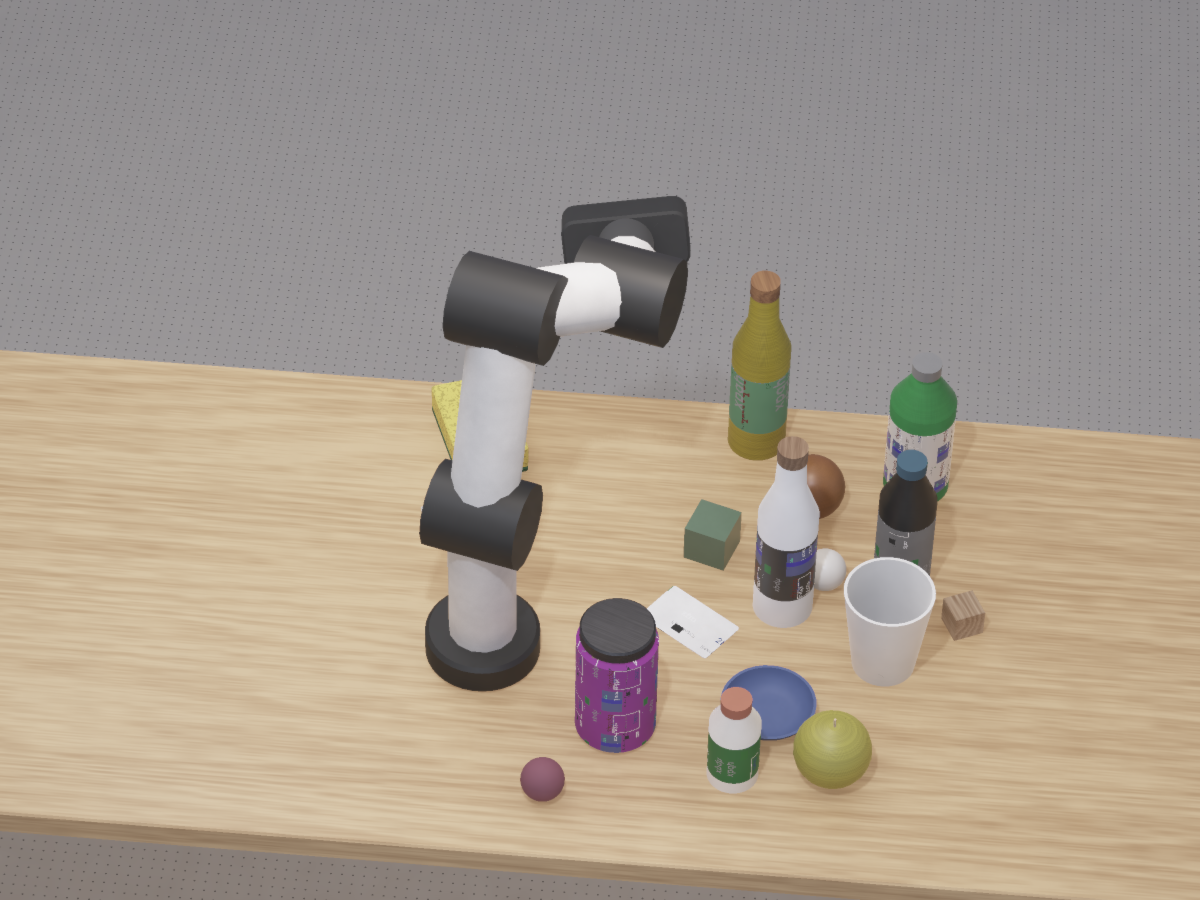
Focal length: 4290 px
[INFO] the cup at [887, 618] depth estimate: 4.2 m
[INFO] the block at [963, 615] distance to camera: 4.2 m
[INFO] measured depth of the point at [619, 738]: 4.1 m
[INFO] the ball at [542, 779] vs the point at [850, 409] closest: the ball at [542, 779]
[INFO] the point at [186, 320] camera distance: 5.4 m
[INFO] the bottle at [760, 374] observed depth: 4.3 m
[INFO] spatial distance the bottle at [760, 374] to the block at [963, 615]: 0.3 m
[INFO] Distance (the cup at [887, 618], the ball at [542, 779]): 0.4 m
